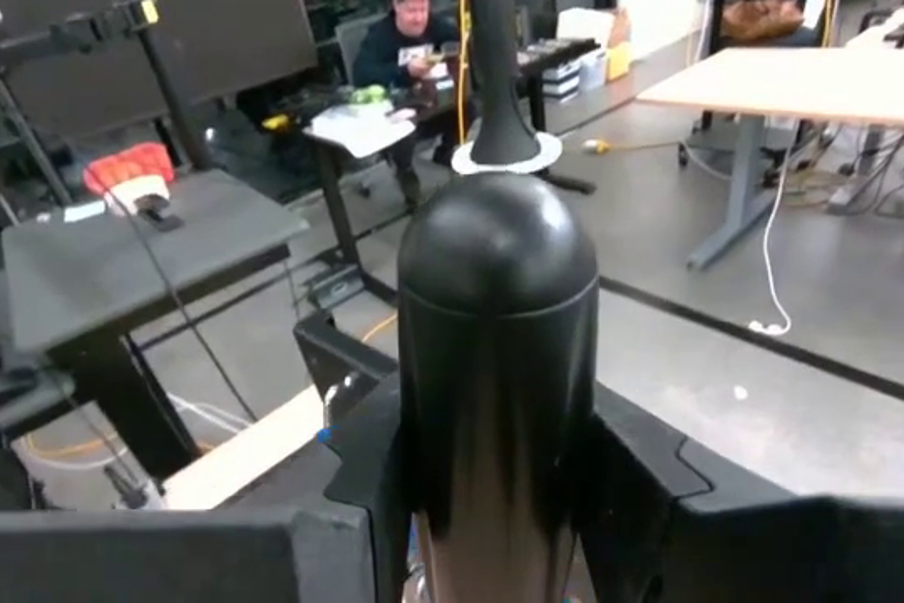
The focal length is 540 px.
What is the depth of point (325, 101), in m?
2.334
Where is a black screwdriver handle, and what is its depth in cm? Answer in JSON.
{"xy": [493, 319], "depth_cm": 6.9}
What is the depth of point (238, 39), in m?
2.928
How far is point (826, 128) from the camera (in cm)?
281.5
